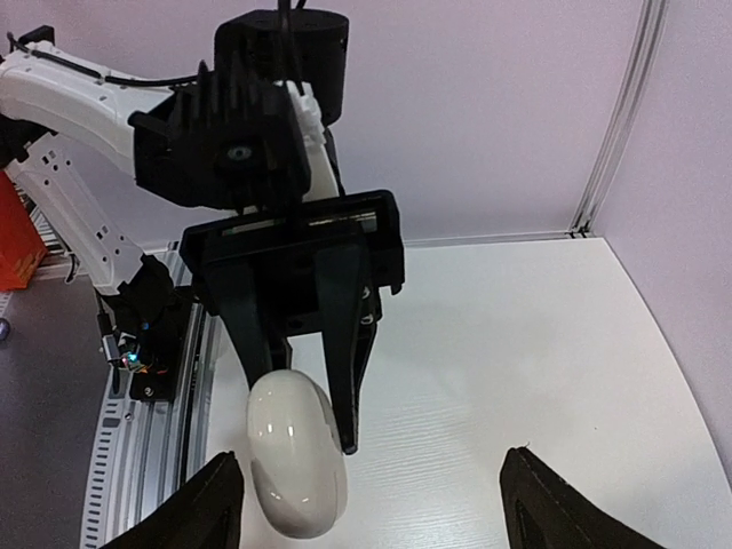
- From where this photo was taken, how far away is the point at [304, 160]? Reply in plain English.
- It's 11.8 centimeters away.
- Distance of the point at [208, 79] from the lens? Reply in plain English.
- Approximately 9.0 centimeters.
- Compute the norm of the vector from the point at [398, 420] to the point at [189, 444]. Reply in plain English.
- approx 26.2 centimeters
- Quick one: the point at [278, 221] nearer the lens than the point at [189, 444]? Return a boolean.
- true
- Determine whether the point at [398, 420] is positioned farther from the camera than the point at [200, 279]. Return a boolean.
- true
